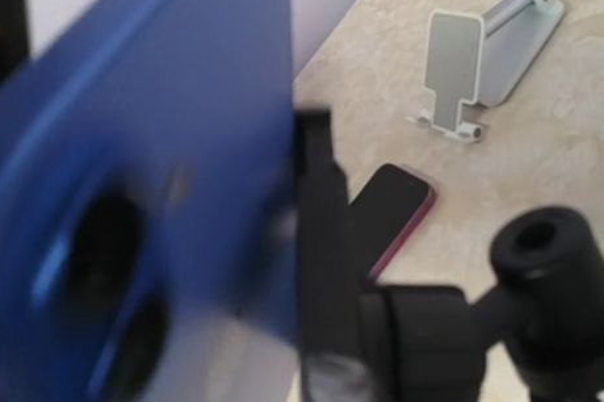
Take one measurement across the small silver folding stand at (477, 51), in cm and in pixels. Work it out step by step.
Actual size ≈ 8.5 cm
Edge pixels: (431, 20), (519, 80)
Size in the image = √((519 − 431)² + (80 − 20)²) = 107 px
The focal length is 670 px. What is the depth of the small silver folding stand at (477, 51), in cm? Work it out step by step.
Distance = focal length × actual size ÷ size in the image = 670 × 8.5 ÷ 107 = 53.2 cm
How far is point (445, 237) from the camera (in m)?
0.471
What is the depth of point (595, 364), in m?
0.122
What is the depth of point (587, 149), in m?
0.427
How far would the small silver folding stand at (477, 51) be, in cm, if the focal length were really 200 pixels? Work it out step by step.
Distance = focal length × actual size ÷ size in the image = 200 × 8.5 ÷ 107 = 15.9 cm
